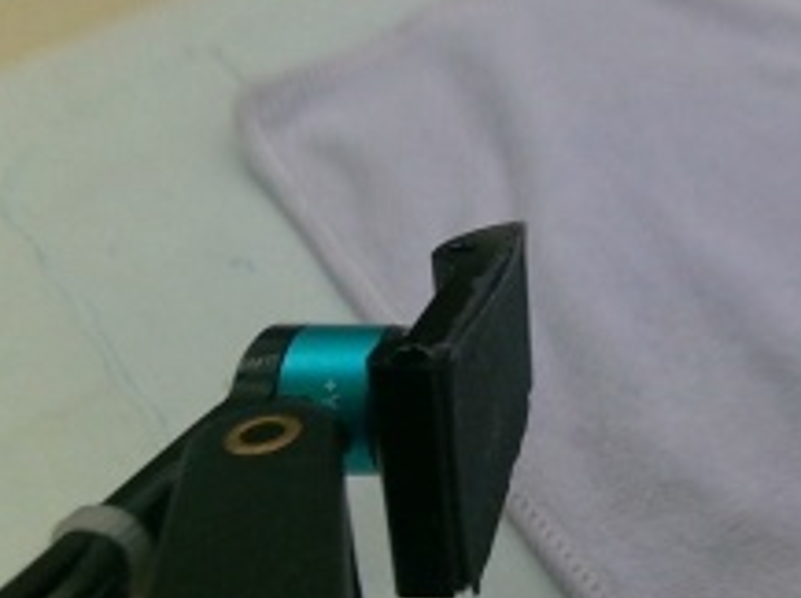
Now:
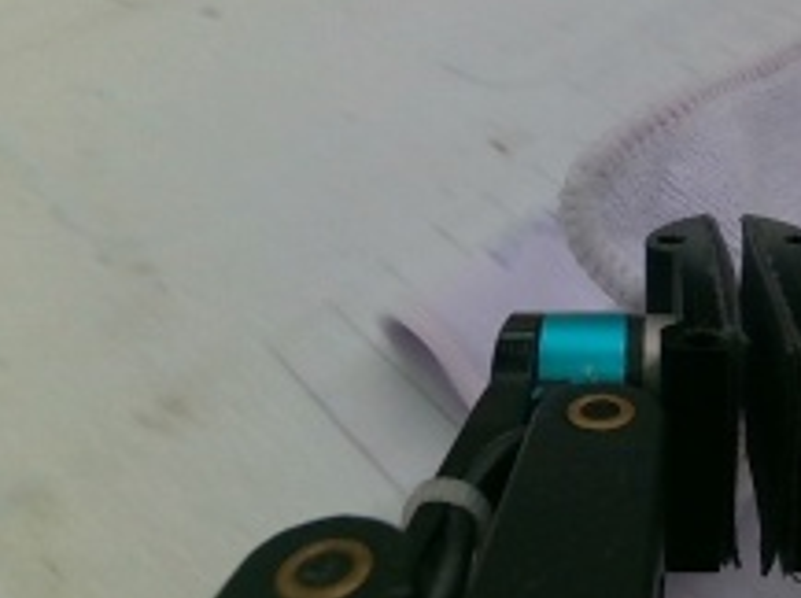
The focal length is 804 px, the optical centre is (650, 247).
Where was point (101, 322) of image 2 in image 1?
out of view
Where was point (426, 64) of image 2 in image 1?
[689, 237]
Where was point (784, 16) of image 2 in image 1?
out of view
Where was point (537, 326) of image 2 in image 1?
on the gripper
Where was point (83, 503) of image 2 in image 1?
out of view
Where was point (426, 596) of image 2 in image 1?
on the gripper
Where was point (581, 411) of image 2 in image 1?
on the gripper
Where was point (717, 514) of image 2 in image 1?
on the gripper
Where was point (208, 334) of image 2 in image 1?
out of view
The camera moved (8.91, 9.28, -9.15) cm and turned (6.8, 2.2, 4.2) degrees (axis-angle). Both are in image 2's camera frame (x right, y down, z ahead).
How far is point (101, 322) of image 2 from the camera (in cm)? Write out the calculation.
Match in image 1: out of view, so can't triangulate
Depth by eye ≈ 22.3 cm
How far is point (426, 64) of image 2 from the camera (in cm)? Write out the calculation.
Match in image 1: (689, 237)
Lens distortion: small
Corrected for the turn = (689, 237) rotated by (-6.8, -2.2, -4.2) degrees = (661, 331)
Parallax in y = 331 - 64 = 267 px
Pixels from centre = 331 - 247 = 84 px
Depth = (focal length · move down - pixels from centre · move ahead) / parallax = (804 · 9.28 - 84 · (-9.15)) / 267 = (7461.12 - (-768.6)) / 267 = 8229.72 / 267 = 30.8 cm
